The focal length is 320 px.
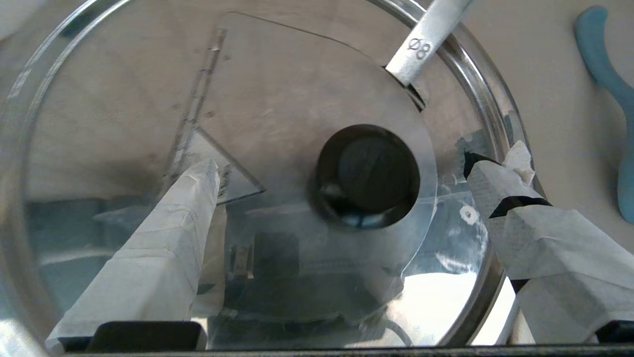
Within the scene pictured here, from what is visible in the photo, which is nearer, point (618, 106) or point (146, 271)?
point (146, 271)

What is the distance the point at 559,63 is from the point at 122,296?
26.9 cm

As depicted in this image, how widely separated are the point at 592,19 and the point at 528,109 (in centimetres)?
9.4

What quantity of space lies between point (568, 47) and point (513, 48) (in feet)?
0.148

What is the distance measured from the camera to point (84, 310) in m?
0.062

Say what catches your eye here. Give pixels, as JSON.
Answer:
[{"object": "glossy black knob", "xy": [368, 176]}, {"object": "lid", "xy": [278, 99]}]

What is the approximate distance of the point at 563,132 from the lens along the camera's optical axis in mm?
198

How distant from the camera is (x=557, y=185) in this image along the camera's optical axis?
0.187 m

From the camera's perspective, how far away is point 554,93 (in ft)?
0.669

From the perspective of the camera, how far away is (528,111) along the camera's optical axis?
19.7 cm

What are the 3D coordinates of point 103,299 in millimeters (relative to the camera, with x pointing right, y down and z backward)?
(-44, 25, -65)

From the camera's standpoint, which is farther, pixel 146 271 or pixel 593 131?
pixel 593 131

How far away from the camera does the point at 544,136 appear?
0.638 ft

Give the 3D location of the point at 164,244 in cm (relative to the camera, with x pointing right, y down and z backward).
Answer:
(-3.9, 1.6, -8.0)

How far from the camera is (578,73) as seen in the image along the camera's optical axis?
21.2 cm

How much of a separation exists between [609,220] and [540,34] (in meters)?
0.127

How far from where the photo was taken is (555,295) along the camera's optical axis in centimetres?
7.3
